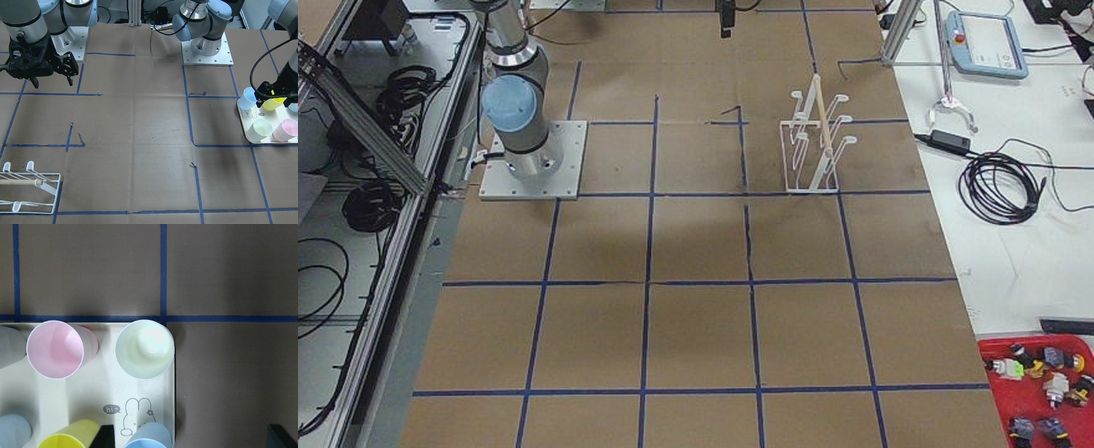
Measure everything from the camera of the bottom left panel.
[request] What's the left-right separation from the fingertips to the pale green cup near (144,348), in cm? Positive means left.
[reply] 6.1
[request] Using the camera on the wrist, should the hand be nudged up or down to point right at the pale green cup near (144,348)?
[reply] up
